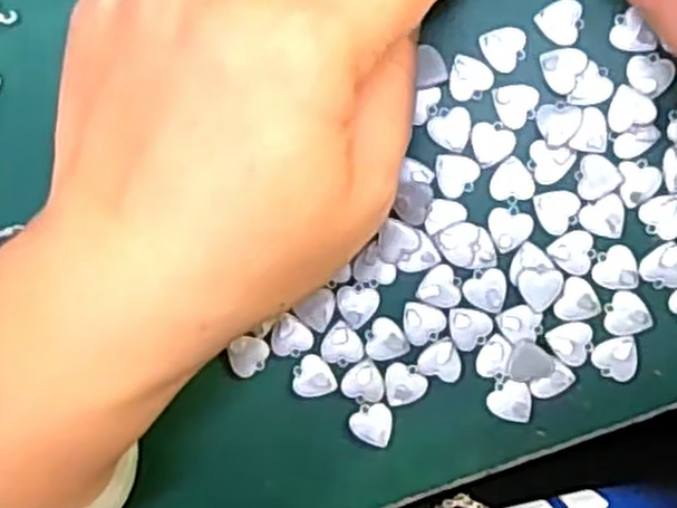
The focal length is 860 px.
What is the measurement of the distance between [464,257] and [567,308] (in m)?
0.03

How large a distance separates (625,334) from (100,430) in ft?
0.45

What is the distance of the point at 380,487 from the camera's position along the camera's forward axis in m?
0.25

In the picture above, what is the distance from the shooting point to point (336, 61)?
171 mm

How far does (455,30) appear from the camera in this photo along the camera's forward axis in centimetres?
23.3

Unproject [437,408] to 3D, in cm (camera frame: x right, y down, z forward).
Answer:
(2.9, 4.4, 24.4)

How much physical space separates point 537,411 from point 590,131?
0.08 meters

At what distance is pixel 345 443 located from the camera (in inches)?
9.85

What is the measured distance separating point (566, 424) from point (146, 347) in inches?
4.76

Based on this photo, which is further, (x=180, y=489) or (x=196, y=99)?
(x=180, y=489)

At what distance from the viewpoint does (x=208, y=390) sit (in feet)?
0.84

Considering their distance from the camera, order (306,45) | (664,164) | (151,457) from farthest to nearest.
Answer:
(151,457) → (664,164) → (306,45)

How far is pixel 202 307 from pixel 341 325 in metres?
0.07

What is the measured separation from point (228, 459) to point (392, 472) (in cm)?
4.9

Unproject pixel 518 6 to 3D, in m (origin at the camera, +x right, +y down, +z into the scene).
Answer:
(0.049, -0.067, 0.230)

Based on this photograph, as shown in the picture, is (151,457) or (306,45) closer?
(306,45)

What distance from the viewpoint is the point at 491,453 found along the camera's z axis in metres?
0.24

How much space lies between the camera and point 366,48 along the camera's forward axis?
0.18 metres

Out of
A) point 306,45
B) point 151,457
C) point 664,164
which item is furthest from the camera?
point 151,457

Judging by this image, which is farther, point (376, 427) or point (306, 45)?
point (376, 427)

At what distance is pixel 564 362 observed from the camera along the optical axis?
0.772ft

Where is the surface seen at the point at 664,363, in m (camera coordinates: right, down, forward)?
(0.090, 0.030, 0.233)

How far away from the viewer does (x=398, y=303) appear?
0.797ft
